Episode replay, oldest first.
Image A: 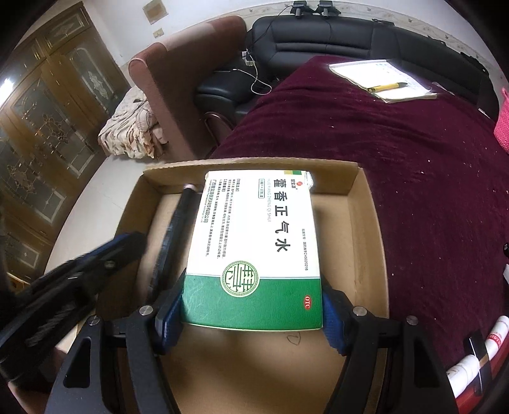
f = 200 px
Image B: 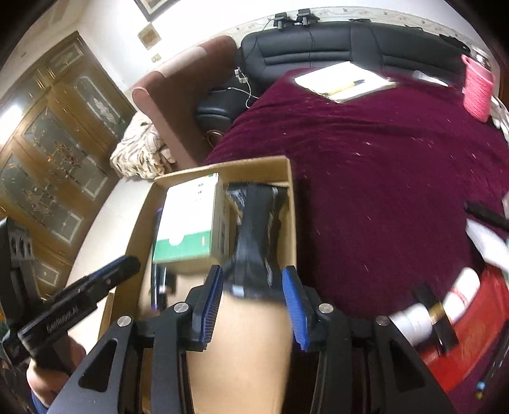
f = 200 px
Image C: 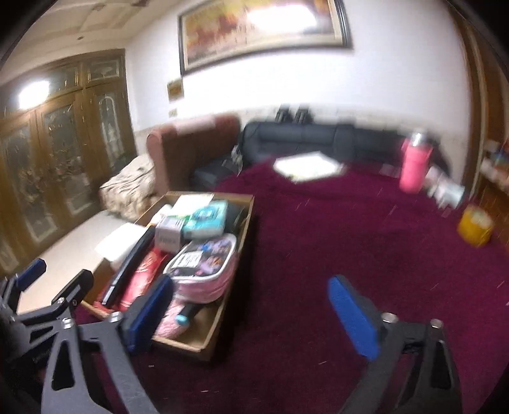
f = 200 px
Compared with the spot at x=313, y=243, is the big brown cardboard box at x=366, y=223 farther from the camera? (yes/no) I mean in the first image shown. yes
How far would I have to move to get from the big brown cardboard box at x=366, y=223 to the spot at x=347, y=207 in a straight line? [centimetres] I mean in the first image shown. Approximately 3.3 centimetres.
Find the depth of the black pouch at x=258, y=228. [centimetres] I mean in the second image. 17.1 centimetres or so.
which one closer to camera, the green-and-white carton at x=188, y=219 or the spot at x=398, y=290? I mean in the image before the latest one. The spot at x=398, y=290.
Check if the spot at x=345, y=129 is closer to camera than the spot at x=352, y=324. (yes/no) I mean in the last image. no
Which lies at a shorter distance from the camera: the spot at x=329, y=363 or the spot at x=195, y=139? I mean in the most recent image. Going with the spot at x=329, y=363.
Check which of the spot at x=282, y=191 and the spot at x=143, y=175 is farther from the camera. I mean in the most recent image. The spot at x=143, y=175, it's more distant.
